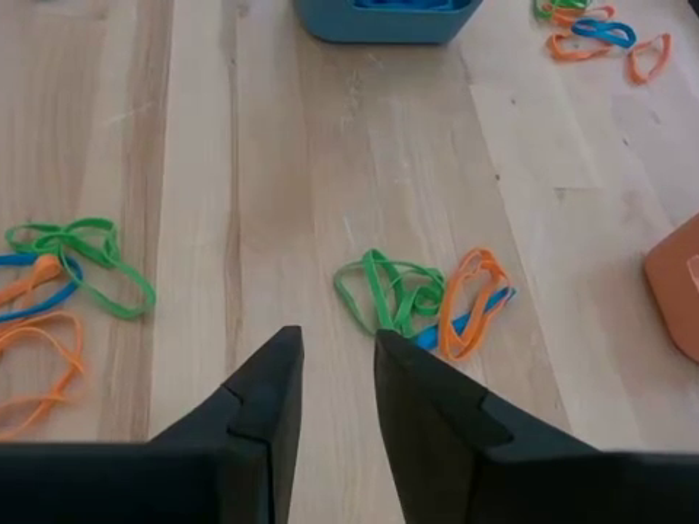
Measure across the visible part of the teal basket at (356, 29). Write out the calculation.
Physical size ≈ 12.9 cm
Edge pixels: (302, 21), (466, 21)
Size in the image = 466 - 302 = 164 px
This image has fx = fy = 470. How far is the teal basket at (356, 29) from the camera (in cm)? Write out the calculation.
Distance = focal length * physical size / size in the image = 470 * 12.9 / 164 = 37.0 cm
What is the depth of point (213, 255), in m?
0.27
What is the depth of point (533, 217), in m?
0.33
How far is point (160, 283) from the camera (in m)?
0.26
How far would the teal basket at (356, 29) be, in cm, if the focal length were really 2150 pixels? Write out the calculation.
Distance = focal length * physical size / size in the image = 2150 * 12.9 / 164 = 169.1 cm
